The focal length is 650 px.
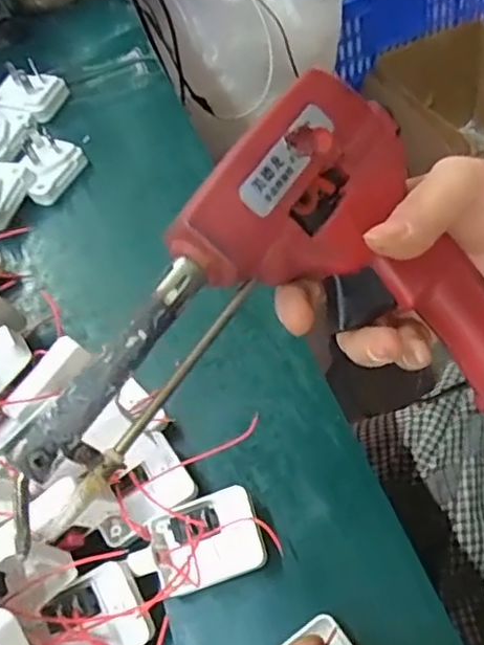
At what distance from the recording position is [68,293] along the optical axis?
0.412 meters

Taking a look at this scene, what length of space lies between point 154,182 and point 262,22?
1.650 ft

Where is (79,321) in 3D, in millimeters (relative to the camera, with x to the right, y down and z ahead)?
(-93, 2, 401)

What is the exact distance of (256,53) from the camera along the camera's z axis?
2.843ft

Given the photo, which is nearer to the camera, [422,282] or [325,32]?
[422,282]

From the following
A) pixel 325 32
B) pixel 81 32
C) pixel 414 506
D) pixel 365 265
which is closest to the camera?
pixel 365 265

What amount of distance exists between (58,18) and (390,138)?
16.98 inches

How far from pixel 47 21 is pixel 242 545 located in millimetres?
472

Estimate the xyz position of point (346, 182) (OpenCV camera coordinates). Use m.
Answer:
(0.038, -0.049, 0.235)

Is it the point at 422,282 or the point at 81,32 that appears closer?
the point at 422,282

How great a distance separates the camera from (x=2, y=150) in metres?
0.487

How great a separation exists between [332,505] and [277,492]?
28mm

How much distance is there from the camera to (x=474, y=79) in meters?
1.349

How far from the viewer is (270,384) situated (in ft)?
1.141

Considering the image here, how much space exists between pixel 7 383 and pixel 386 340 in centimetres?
18.9

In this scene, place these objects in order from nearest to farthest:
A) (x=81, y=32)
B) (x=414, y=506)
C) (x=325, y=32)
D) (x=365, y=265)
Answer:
(x=365, y=265), (x=414, y=506), (x=81, y=32), (x=325, y=32)

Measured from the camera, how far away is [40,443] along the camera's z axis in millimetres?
196

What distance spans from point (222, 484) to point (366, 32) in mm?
1120

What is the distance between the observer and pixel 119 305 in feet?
1.328

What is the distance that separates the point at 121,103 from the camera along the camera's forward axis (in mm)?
519

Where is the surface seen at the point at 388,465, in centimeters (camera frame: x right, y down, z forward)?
(10.0, 9.8, 42.7)

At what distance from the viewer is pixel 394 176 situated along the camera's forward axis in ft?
0.792
